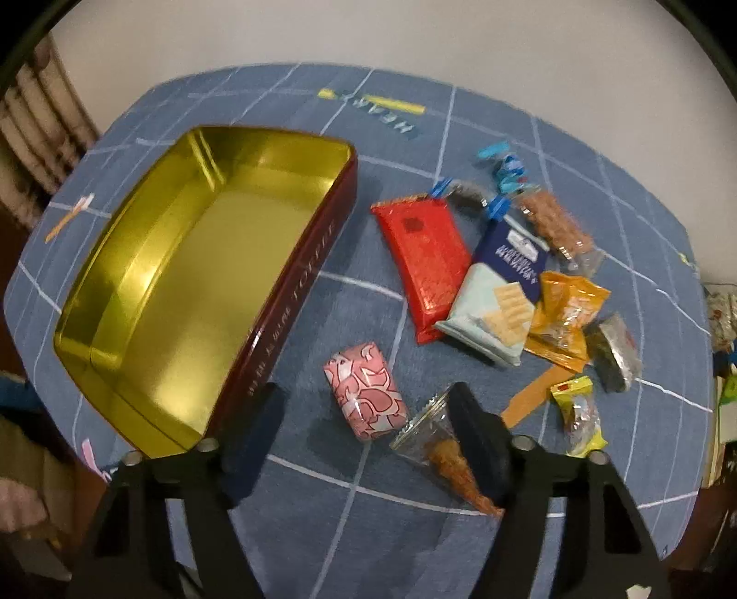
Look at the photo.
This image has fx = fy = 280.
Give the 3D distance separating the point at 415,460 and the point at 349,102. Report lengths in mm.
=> 364 mm
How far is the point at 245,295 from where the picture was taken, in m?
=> 0.185 m
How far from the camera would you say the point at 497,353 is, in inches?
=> 6.2 in
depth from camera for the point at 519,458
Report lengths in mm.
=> 68 mm
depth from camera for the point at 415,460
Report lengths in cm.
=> 15.4 cm
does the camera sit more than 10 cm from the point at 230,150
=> Yes
